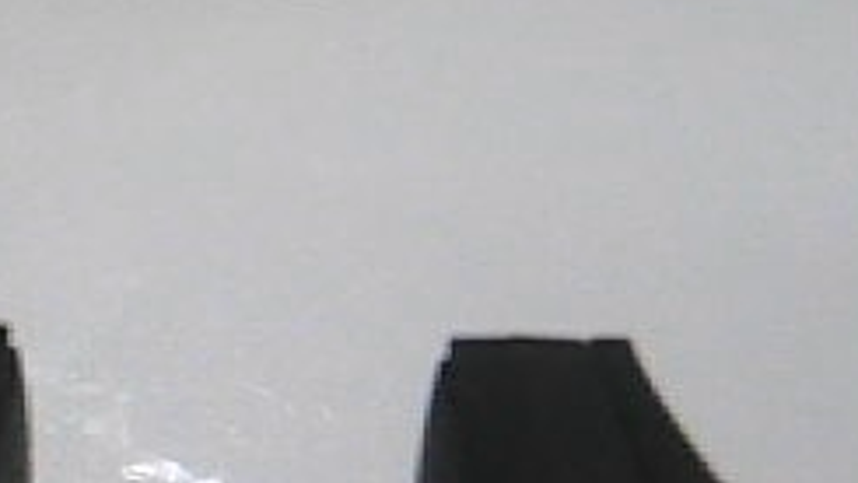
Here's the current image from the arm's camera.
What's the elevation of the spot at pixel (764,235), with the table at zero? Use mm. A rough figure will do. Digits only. 0
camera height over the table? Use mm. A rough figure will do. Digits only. 345
